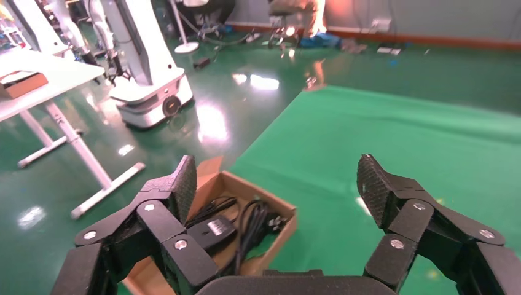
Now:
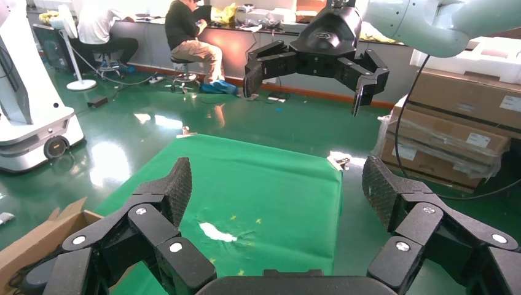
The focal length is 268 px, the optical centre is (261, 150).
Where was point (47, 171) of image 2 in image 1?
[165, 128]
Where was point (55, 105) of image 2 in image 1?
[169, 66]
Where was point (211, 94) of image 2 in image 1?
[310, 49]
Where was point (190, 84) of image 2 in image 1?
[288, 39]
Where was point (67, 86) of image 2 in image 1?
[175, 50]
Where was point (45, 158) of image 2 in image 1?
[163, 116]
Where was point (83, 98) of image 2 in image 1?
[188, 60]
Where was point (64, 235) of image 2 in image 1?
[204, 197]
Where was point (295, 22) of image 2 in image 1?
out of view
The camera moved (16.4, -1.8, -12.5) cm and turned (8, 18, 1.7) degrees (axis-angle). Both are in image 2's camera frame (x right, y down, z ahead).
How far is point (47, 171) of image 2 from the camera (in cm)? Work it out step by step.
Same point in image 1: (165, 128)
Lens distortion: small
With the camera's turn undone = (165, 128) rotated by (-8, -18, -1.7) degrees = (54, 170)
Disparity in x = 54 - 47 = 7 px, too small to triangulate
Depth by eye ≈ 203.0 cm
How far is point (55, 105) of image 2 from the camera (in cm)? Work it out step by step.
Same point in image 1: (169, 66)
Lens distortion: small
With the camera's turn undone = (169, 66) rotated by (-8, -18, -1.7) degrees = (63, 99)
Disparity in x = 63 - 55 = 8 px, too small to triangulate
Depth by eye ≈ 210.7 cm
